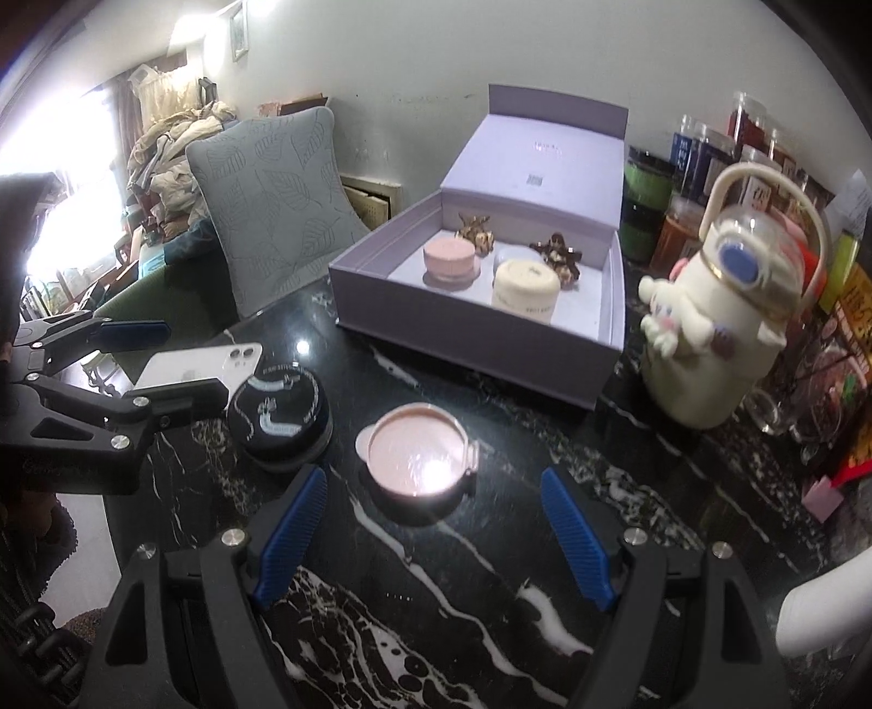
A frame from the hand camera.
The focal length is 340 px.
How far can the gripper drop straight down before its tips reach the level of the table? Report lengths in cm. 6.4
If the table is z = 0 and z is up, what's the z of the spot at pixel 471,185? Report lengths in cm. 6.8
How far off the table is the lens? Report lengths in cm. 18.5
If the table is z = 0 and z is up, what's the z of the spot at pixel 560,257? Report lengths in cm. 3.4
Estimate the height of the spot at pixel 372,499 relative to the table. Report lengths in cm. 0.0
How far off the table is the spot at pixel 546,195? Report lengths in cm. 7.2
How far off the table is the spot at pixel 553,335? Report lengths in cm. 5.3
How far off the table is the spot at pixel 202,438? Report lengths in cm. 0.0
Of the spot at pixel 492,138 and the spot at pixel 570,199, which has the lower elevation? spot at pixel 570,199
